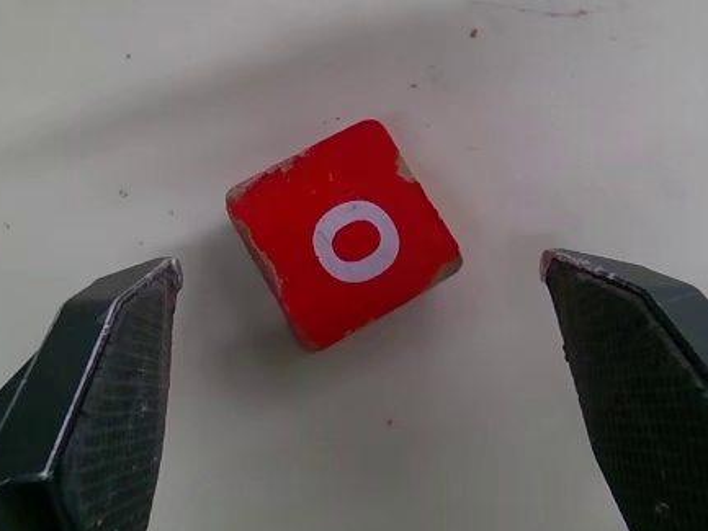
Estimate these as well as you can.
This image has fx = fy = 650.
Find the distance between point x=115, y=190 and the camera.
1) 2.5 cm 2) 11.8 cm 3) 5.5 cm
2
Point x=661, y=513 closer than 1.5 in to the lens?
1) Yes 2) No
2
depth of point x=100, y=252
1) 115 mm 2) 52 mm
1
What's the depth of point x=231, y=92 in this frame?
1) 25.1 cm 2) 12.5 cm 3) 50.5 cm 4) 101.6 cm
2
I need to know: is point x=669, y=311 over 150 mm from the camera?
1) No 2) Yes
1
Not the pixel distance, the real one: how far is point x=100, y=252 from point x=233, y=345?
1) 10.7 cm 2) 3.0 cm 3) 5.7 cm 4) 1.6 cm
2
